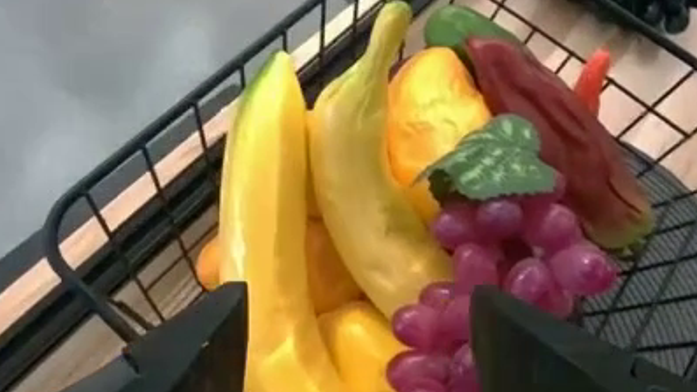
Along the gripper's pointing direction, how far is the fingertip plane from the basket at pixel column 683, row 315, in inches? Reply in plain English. The remaining forward travel before the fingers are even with the basket at pixel column 683, row 315 is 8.7 in.
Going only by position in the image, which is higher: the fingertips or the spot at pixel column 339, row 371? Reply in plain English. The fingertips are higher in the image.
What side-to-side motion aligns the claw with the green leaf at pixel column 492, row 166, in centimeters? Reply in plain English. I need to move sideways to line up with the green leaf at pixel column 492, row 166, and the move is 5.6 cm to the right.
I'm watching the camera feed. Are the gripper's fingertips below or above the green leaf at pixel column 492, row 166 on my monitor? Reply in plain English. In the image, the gripper's fingertips are below the green leaf at pixel column 492, row 166.
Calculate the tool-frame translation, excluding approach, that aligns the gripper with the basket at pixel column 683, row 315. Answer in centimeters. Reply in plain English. To line the gripper up with the basket at pixel column 683, row 315 in its own frame, it should move 22.4 cm to the right and 13.0 cm down.
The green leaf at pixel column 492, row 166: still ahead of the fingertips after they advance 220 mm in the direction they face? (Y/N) N
